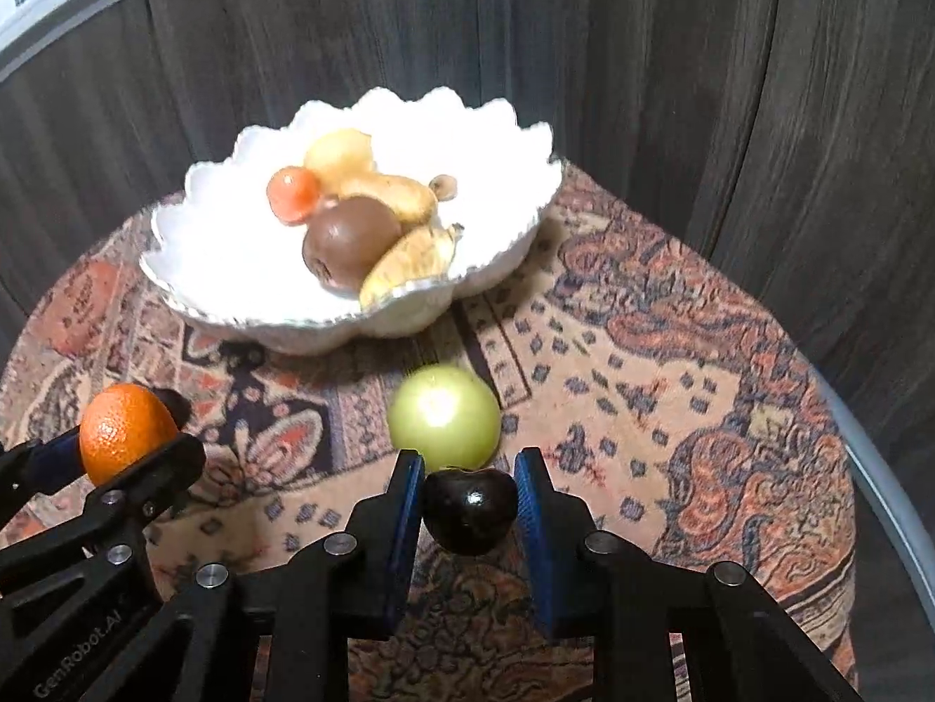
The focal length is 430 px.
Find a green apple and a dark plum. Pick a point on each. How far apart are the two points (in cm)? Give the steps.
Green apple: pixel (444, 418), depth ≈ 16.8 cm
Dark plum: pixel (469, 509), depth ≈ 10.7 cm
Offset in the image plane ≈ 1.7 cm
Depth offset = 16.8 - 10.7 = 6.1 cm
Straight-line distance = sqrt(offset in the image plane^2 + depth offset^2) = sqrt(1.7^2 + 6.1^2) = 6.3 cm
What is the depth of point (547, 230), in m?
0.284
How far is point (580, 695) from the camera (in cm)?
12.2
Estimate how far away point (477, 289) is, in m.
0.216
